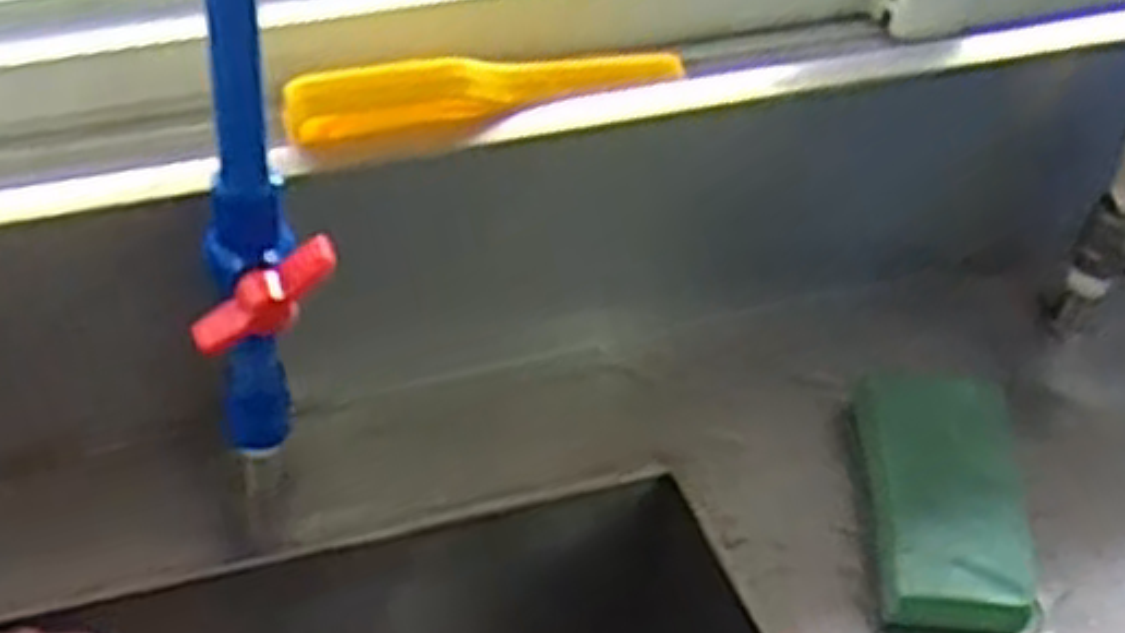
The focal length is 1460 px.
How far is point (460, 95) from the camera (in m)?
0.657
